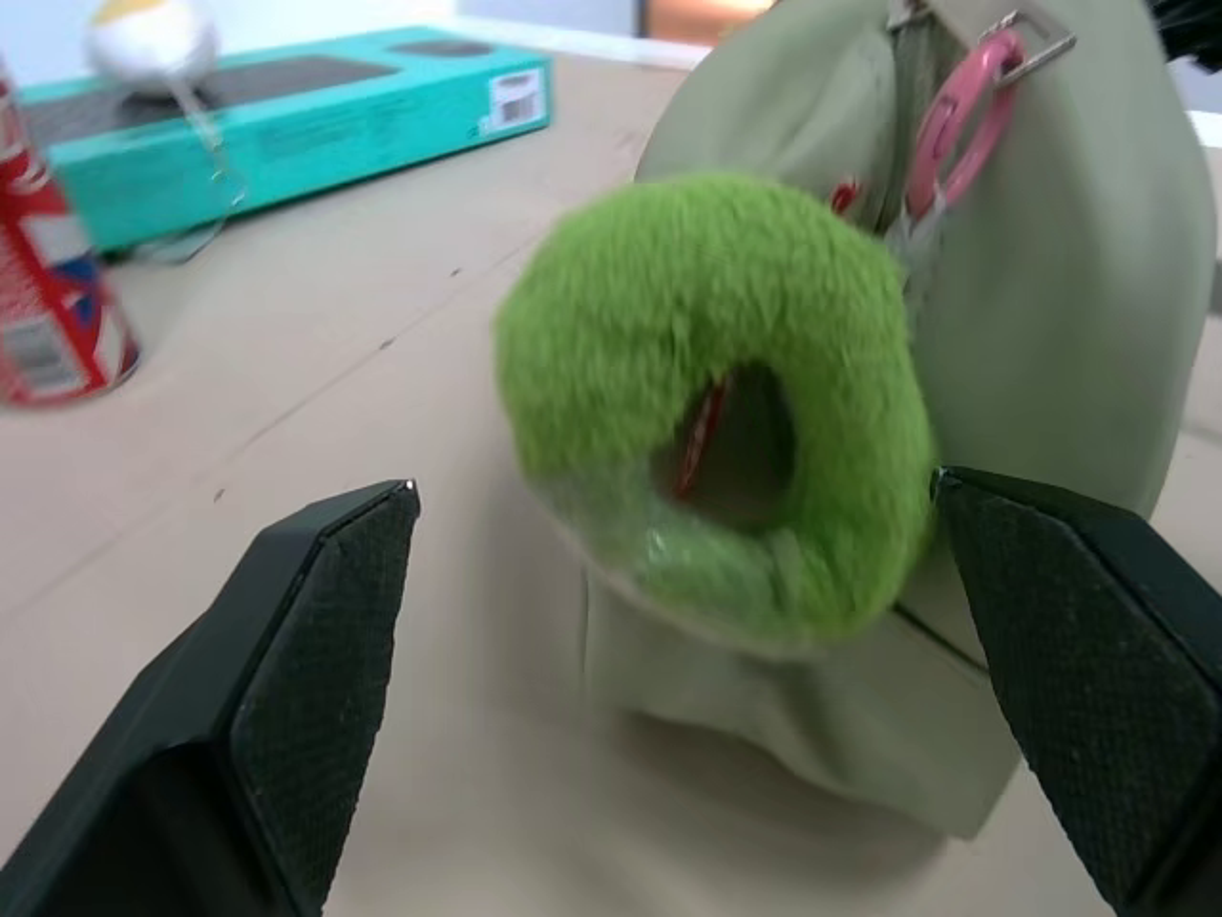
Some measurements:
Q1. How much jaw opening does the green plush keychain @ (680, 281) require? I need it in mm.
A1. Something like 51 mm.

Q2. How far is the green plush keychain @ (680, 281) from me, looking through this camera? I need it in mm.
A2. Close to 89 mm.

